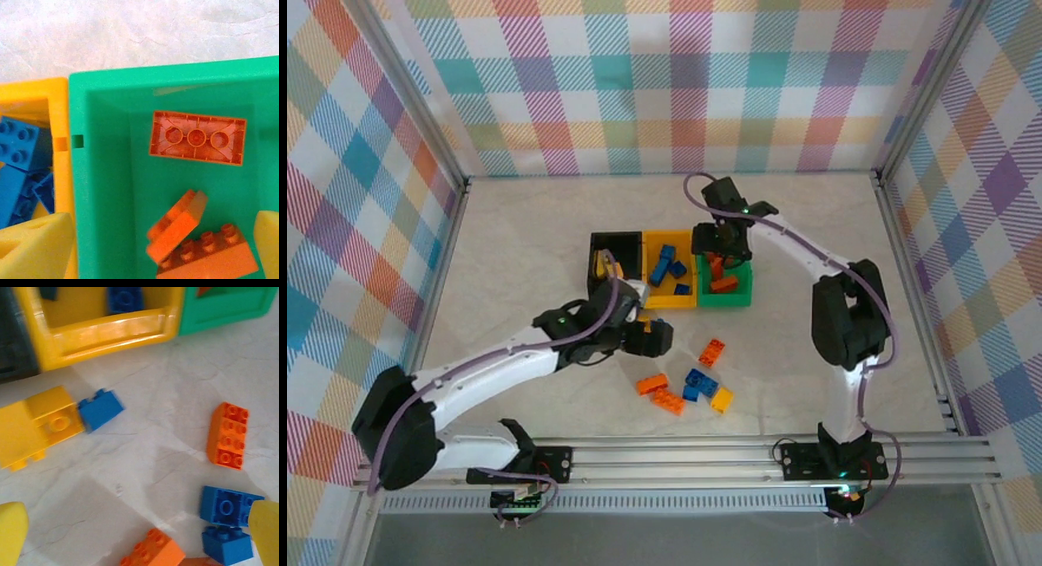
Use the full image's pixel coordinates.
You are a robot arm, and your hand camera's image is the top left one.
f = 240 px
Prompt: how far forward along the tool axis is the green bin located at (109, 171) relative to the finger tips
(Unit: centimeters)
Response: 4.7 cm

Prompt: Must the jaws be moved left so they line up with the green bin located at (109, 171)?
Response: Yes

